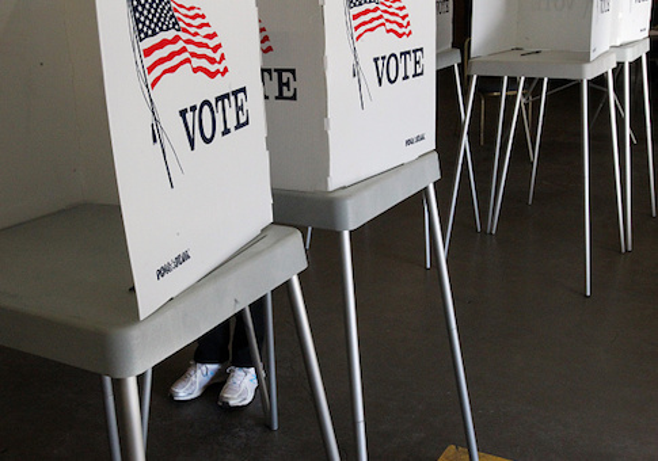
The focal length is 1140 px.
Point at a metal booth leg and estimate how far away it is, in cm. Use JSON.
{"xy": [586, 181], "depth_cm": 437.9}
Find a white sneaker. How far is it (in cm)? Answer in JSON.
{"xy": [196, 380], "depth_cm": 374.8}
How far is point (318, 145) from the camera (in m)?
2.725
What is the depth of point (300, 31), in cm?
267.3
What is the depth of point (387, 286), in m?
4.596
